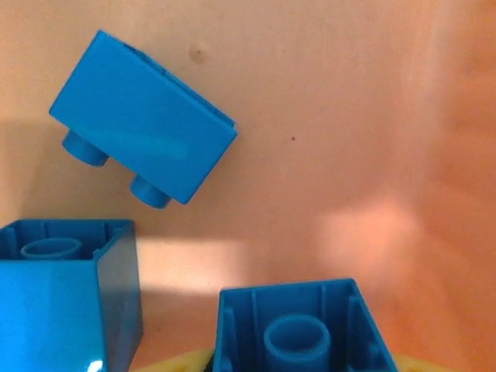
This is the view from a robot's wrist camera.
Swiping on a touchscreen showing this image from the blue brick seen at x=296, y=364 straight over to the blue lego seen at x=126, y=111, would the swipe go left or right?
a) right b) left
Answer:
b
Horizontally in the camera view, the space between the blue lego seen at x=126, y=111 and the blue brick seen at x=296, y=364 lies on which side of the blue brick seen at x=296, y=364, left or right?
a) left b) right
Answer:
a
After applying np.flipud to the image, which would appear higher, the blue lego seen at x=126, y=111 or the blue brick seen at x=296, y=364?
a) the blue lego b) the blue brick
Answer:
b
